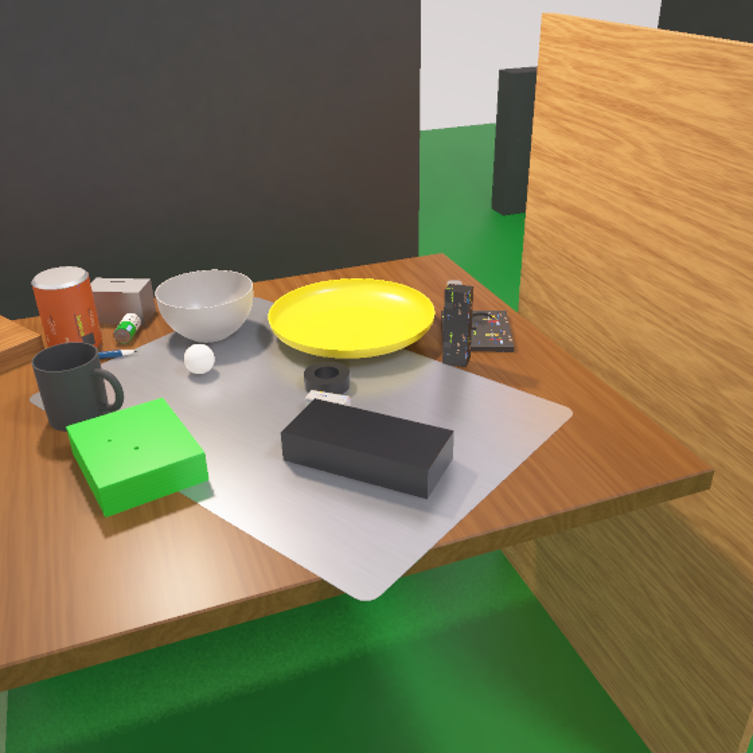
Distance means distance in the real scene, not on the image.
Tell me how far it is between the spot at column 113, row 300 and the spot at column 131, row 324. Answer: 2.5 inches.
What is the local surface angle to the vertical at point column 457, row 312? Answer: 0 deg.
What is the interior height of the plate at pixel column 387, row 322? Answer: 1.2 inches.
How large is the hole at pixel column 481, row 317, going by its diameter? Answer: 1.3 inches.
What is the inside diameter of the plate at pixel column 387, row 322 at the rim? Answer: 9.3 inches.
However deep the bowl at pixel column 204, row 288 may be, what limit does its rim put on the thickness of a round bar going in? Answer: 5.3 inches.
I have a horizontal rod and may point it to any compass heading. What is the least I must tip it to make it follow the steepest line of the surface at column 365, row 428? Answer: 0 deg.
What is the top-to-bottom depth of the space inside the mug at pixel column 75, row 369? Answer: 3.2 inches.
